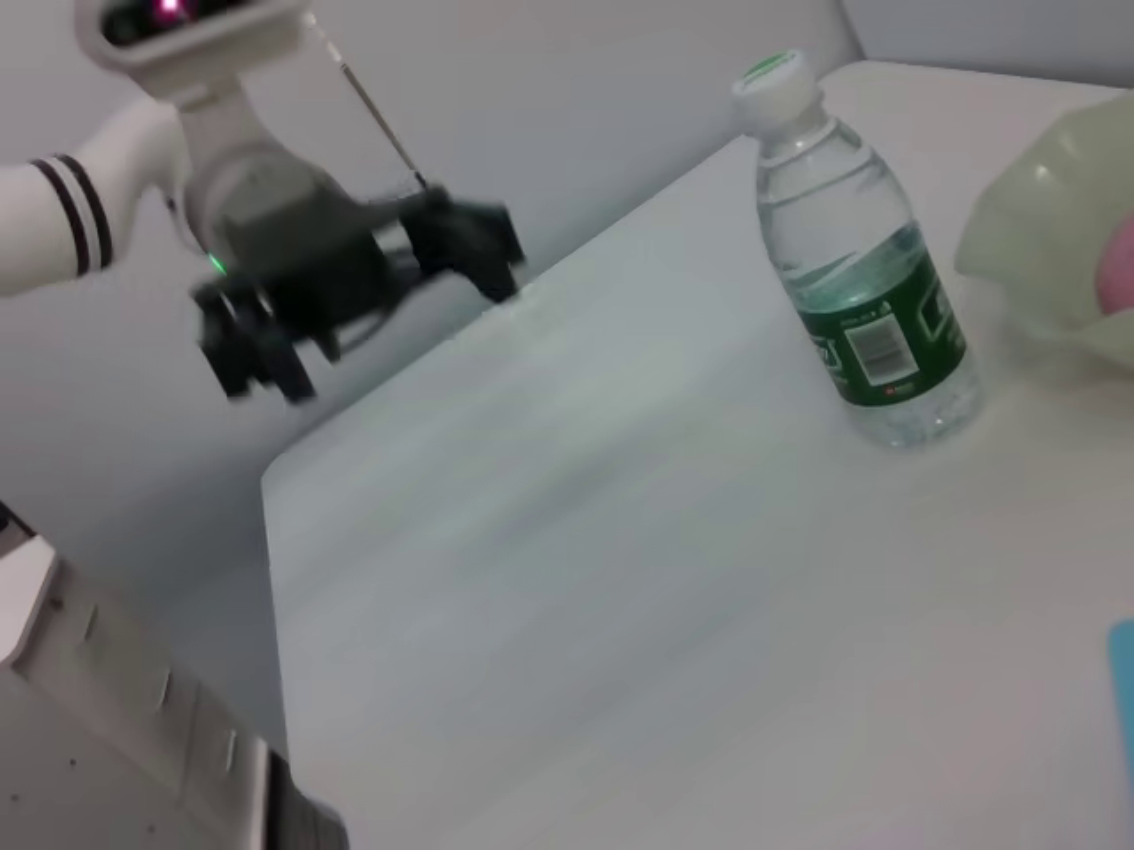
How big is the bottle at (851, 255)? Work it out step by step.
Physical span ≈ 17.9 cm
Opposite edges: (757, 66), (942, 437)
Apparent span = √((942 - 757)² + (437 - 66)²) = 415 px
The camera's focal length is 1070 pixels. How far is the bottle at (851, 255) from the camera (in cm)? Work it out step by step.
Distance from the camera = focal length × physical span / apparent span = 1070 × 17.9 / 415 = 46.2 cm
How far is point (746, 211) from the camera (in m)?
0.768
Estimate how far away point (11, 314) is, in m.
0.757
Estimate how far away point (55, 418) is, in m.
0.795
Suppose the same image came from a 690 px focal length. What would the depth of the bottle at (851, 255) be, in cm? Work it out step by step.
Distance from the camera = focal length × physical span / apparent span = 690 × 17.9 / 415 = 29.8 cm
